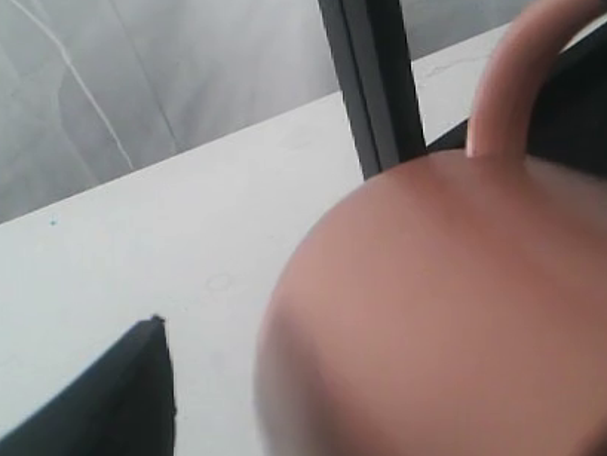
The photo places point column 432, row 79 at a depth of 64.3 cm.
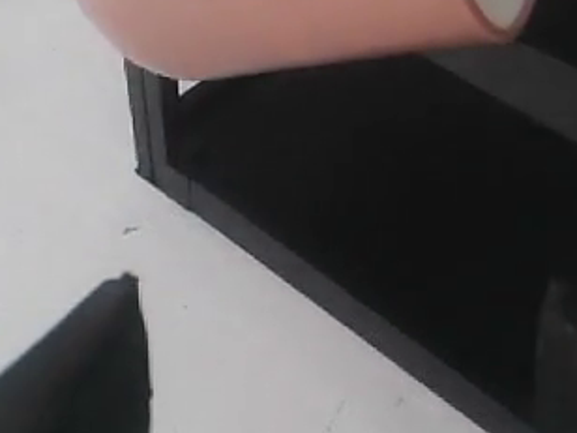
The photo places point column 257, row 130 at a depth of 44.7 cm.
